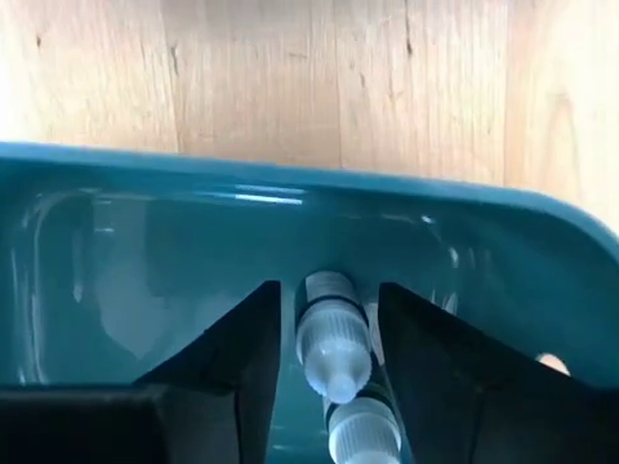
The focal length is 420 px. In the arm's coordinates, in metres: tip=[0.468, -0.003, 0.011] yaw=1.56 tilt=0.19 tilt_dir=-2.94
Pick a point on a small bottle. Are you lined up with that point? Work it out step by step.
Small bottle: pixel (332, 326)
Going straight down, the gripper lands at: (335, 301)
Gap right in the image ≈ -0.002 m
Gap up in the image ≈ -0.001 m
Image right, in the arm's axes = (cos(yaw), sin(yaw)) = (cos(1.56), sin(1.56)) = (0.011, 1.000)
Image up, in the arm's axes = (-sin(yaw), cos(yaw)) = (-1.000, 0.011)
Move = gap right × image right + gap up × image up = -0.002 × (0.011, 1.000) + (-0.001) × (-1.000, 0.011) = (0.001, -0.002) m
Goal = tip + move = (0.468, -0.003) + (0.001, -0.002) = (0.469, -0.005) m
Distance to move = √(0.001² + (-0.002)²) = 0.002 m
Lined up (within 0.02 m)? 0.002 < 0.02, so yes
